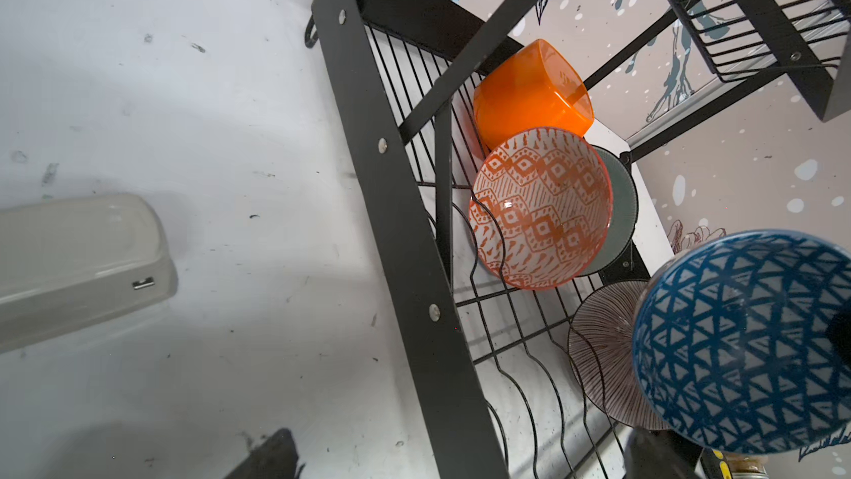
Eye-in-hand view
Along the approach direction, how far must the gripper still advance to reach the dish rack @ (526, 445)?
10.2 cm.
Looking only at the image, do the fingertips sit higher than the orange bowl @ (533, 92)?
No.
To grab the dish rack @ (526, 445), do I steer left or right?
Right.
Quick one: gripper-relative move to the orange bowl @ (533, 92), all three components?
7.0 cm to the right, then 6.7 cm up, then 26.7 cm forward.
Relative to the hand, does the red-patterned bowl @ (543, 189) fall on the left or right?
Right.
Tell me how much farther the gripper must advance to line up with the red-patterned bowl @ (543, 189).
23.1 cm.
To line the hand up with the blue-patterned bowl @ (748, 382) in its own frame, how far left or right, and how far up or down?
17.3 cm to the right, then 6.9 cm down.
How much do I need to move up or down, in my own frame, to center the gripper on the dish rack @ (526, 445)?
14.7 cm down.
